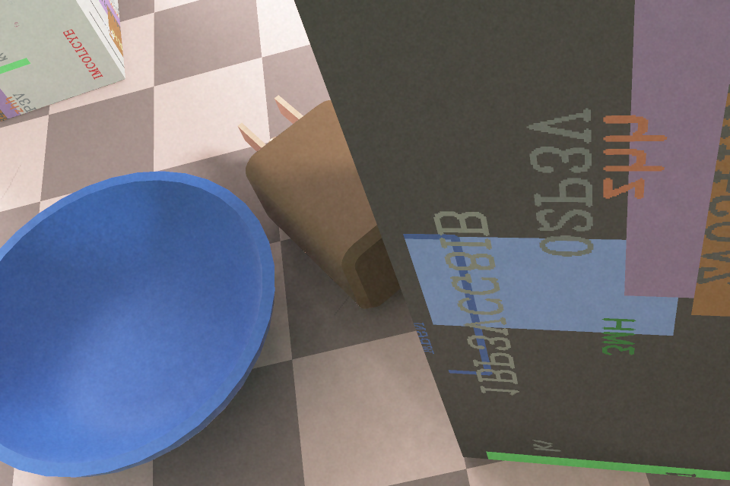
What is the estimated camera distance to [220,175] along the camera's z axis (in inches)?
10.24

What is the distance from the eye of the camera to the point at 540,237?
11.8 centimetres

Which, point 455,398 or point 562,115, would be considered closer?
point 562,115

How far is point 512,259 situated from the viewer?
0.12 metres

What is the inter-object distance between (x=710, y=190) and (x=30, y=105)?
244mm

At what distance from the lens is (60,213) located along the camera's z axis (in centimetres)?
23.4

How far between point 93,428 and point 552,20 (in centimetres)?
16.9

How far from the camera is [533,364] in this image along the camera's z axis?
151mm

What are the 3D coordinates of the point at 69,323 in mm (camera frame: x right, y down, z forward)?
(-78, 22, 236)

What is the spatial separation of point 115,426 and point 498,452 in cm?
9.3

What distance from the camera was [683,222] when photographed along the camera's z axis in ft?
0.36

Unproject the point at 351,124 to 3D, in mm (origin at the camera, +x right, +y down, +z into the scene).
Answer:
(-2, -14, 105)

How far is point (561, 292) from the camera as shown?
129 mm

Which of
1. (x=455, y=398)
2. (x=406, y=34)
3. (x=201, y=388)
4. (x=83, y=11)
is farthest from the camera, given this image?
(x=83, y=11)

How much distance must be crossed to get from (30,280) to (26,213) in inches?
1.68

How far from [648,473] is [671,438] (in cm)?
2.2

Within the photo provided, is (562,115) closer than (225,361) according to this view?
Yes

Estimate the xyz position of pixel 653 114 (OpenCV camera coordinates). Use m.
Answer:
(0.031, -0.014, 0.095)

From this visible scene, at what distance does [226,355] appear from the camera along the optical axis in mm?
219

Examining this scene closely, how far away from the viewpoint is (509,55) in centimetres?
9.1

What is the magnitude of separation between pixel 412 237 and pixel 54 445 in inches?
4.94

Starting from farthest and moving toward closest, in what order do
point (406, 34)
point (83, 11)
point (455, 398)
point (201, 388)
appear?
point (83, 11) > point (201, 388) > point (455, 398) > point (406, 34)

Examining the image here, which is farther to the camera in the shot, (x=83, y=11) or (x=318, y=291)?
(x=83, y=11)
